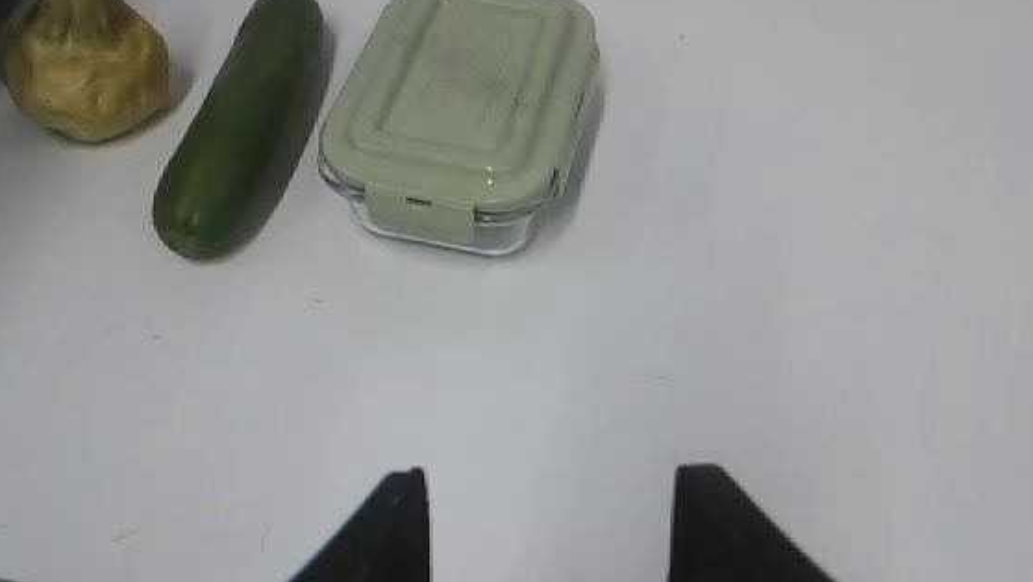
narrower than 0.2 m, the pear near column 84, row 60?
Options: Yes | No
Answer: Yes
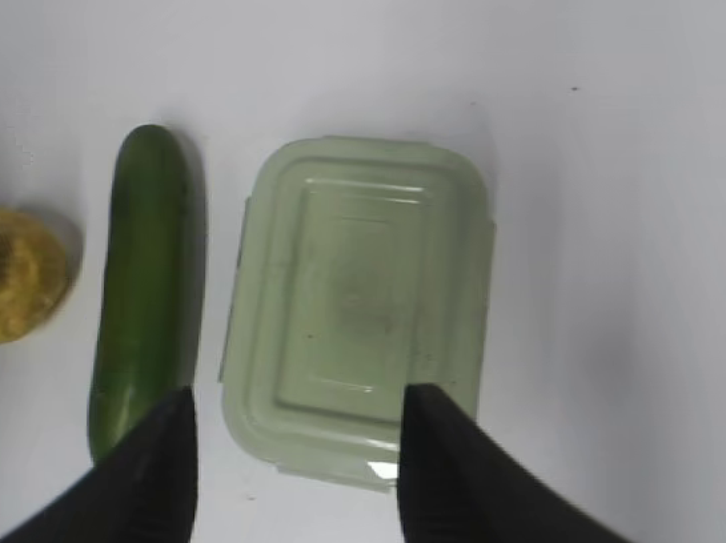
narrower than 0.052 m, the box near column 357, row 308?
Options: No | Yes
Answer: No
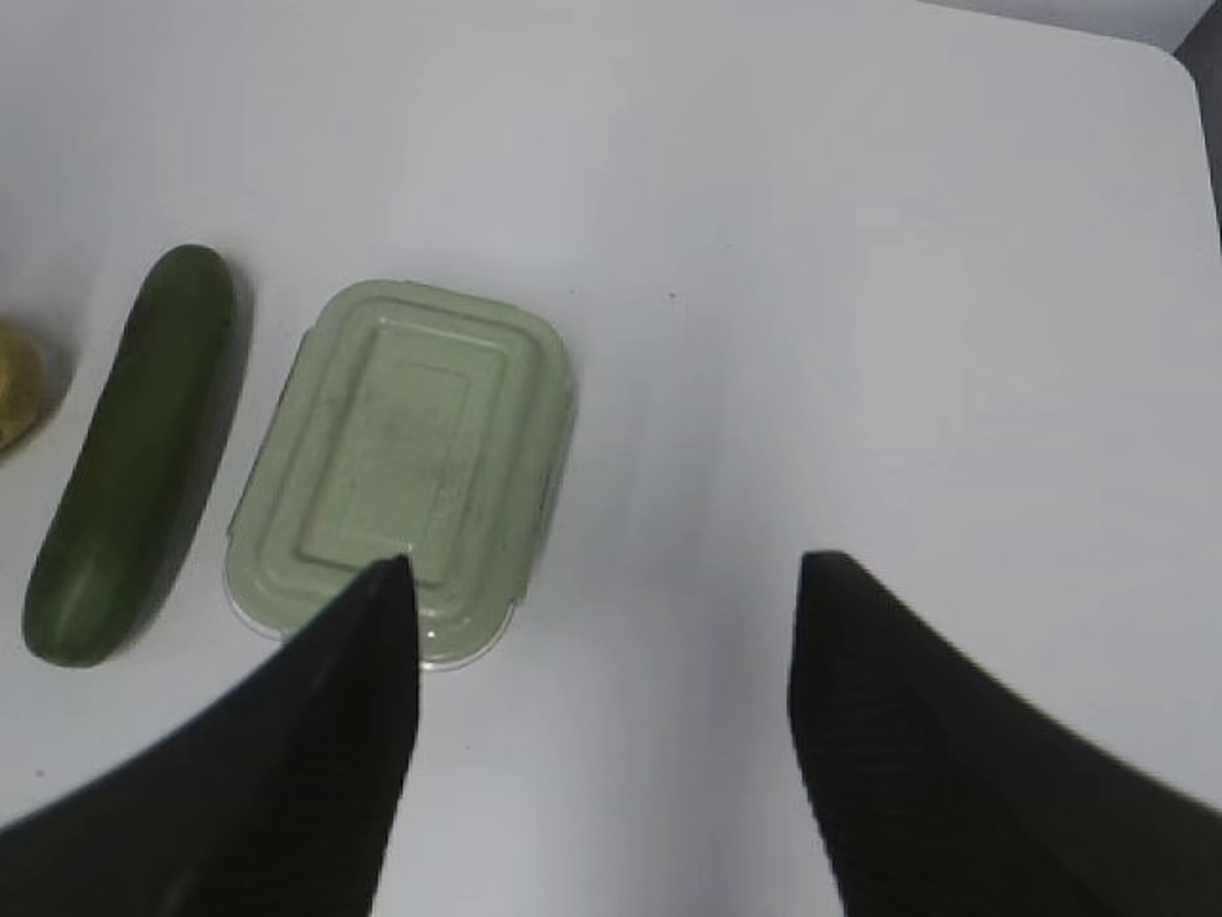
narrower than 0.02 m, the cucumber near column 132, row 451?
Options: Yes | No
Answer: No
